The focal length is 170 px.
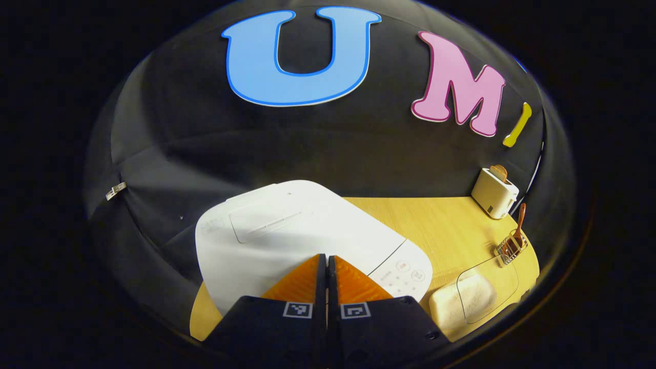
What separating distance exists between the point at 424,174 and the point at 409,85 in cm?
31.4

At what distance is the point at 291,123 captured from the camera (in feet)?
1.07

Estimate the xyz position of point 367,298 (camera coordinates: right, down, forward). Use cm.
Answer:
(2.3, 7.2, 7.4)

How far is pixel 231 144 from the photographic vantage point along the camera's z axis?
0.35 meters

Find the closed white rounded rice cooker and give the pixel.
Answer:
(287, 236)

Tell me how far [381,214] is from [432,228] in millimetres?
180

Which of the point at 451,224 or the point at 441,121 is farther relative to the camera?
the point at 451,224

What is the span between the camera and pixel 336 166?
1.410 ft

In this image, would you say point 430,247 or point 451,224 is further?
point 451,224

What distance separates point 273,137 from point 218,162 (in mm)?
202

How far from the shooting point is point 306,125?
0.33 meters

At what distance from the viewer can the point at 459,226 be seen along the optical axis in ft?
1.36

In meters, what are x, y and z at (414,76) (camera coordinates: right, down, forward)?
(0.183, -0.267, 0.230)

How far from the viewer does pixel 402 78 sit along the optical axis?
23.9 centimetres

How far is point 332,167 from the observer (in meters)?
0.43

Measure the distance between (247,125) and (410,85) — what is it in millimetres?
375

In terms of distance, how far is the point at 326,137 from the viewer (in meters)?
0.36

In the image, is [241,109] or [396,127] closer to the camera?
[241,109]
